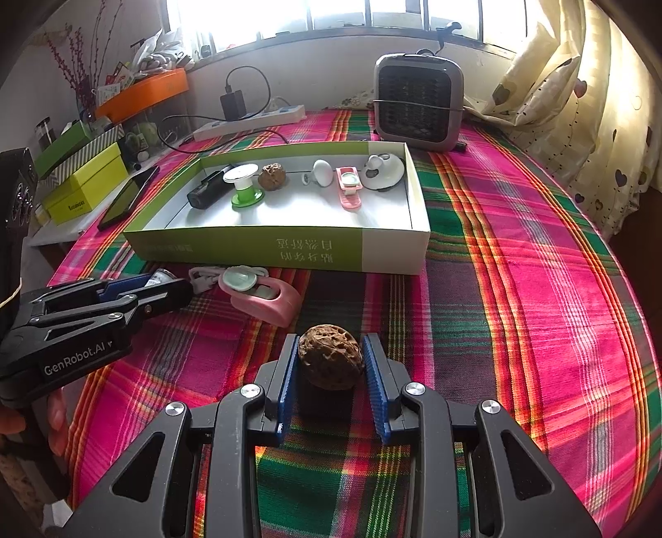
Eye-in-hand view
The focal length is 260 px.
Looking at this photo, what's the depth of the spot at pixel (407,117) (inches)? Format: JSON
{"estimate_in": 10.4}

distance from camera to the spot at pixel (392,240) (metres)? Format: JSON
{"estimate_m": 0.135}

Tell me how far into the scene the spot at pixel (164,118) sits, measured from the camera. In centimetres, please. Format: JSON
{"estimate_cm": 47.5}

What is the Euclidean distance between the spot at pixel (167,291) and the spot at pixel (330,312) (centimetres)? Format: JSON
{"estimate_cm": 10.1}

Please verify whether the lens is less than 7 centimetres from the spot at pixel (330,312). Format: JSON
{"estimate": false}

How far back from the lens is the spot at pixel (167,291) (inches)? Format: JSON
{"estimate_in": 5.3}

